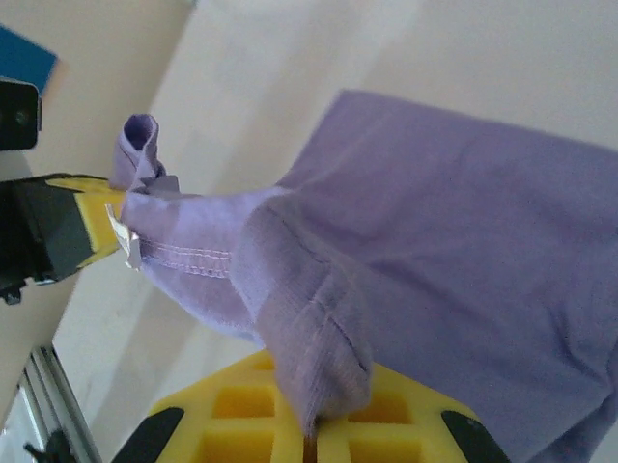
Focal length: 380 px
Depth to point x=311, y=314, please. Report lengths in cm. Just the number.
6.6
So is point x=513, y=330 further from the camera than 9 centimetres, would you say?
Yes
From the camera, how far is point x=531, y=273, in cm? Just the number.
20.9
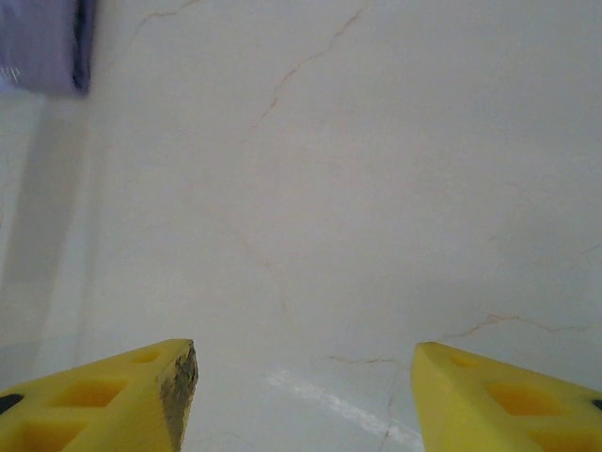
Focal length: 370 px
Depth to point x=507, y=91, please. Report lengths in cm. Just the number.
15.7
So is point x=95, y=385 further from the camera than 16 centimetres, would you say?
No
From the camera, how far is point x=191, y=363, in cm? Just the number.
9.2
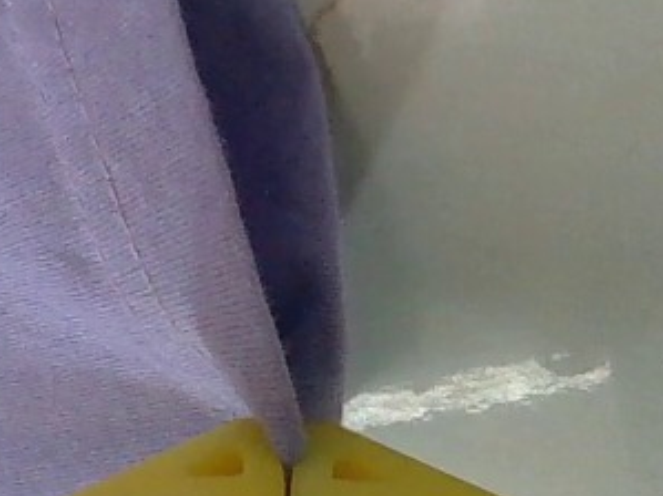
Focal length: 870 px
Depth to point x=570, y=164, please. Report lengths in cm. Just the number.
10.1
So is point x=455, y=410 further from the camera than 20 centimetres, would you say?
No
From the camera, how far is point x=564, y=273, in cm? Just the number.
10.7
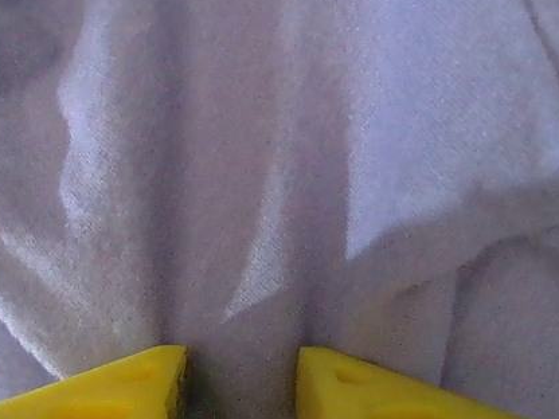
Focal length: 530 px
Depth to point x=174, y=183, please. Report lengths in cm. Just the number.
9.9
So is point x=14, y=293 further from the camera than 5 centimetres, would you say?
Yes
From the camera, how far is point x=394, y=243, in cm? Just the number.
9.1
